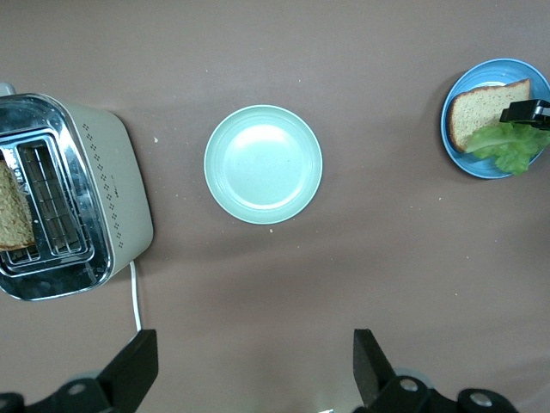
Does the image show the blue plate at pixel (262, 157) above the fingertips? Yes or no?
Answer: yes
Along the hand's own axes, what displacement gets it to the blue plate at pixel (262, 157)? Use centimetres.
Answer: left 1.7 centimetres, then up 11.7 centimetres, then forward 42.1 centimetres
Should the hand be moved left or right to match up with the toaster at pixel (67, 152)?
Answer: left
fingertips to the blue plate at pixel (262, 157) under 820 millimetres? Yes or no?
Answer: yes
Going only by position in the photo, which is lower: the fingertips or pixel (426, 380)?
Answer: pixel (426, 380)
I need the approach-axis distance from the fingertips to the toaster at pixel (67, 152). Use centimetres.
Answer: around 23.7 centimetres
